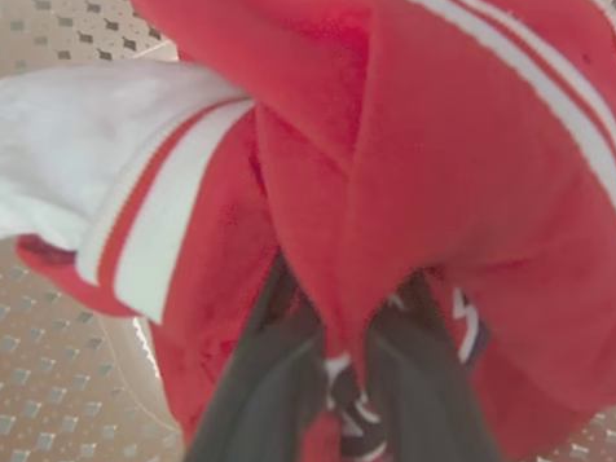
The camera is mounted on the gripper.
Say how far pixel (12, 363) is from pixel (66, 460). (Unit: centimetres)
about 4.1 centimetres
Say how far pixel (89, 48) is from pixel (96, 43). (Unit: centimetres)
about 0.4 centimetres
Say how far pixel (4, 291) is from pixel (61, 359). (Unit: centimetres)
about 3.8 centimetres
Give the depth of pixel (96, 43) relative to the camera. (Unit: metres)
about 0.275 metres
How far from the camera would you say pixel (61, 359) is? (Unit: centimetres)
about 27.5 centimetres
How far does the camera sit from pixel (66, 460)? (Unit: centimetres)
about 24.8 centimetres
